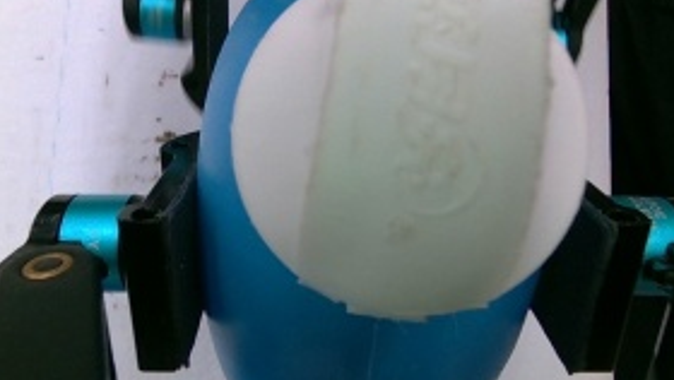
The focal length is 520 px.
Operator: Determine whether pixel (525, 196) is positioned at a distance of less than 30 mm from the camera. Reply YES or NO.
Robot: NO
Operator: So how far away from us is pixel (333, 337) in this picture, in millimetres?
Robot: Its depth is about 80 mm.
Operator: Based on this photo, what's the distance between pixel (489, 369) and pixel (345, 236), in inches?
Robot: Close to 1.7 in.
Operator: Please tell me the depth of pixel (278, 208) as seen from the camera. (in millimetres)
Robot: Around 67 mm.
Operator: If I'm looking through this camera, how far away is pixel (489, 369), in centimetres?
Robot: Close to 9.1 cm.
